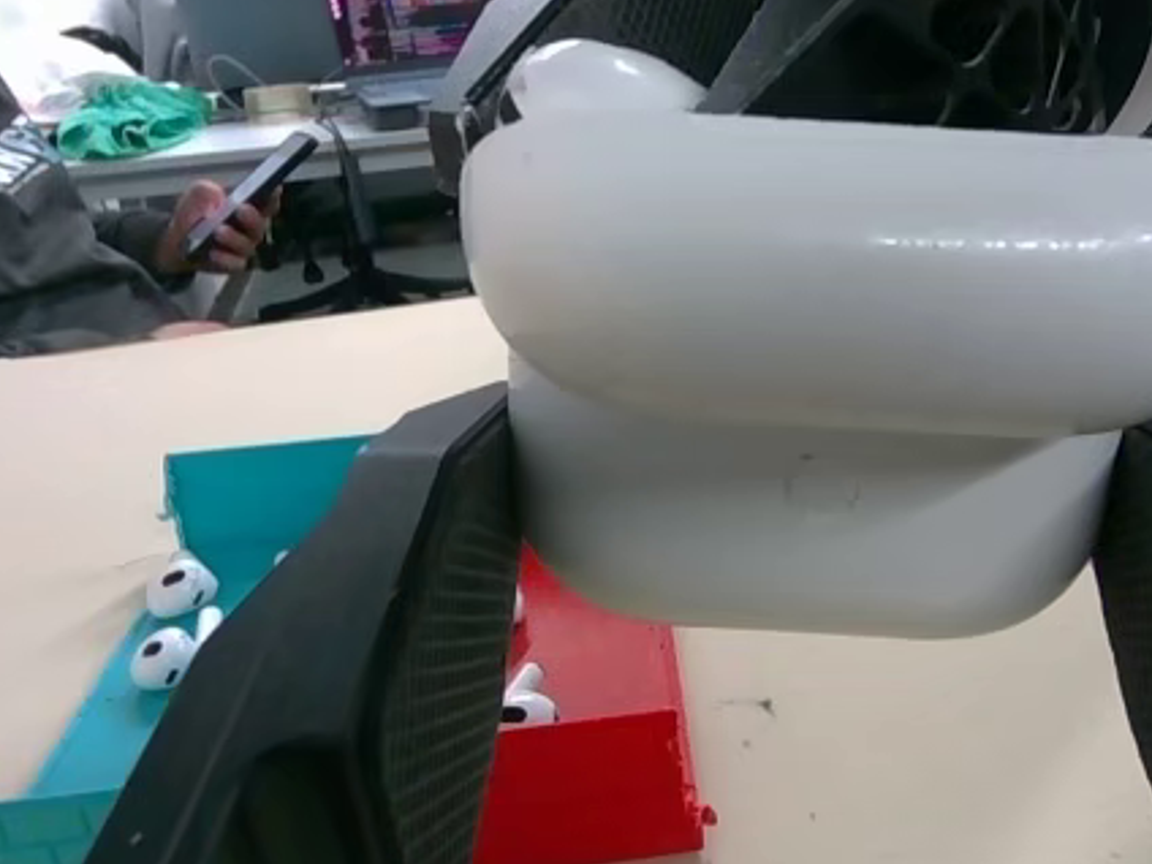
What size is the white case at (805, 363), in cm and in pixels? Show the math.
Real size ~ 4.5 cm
Opposite edges: (486, 311), (1146, 419)
Apparent size = sqrt((1146 - 486)**2 + (419 - 311)**2) = 669 px
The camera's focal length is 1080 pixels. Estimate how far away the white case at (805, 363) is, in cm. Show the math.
Depth = focal length * real size / apparent size = 1080 * 4.5 / 669 = 7.3 cm
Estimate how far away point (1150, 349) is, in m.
0.069
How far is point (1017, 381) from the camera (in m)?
0.070
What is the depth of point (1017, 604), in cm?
8.8
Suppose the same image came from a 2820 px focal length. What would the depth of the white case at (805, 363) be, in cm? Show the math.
Depth = focal length * real size / apparent size = 2820 * 4.5 / 669 = 19.0 cm
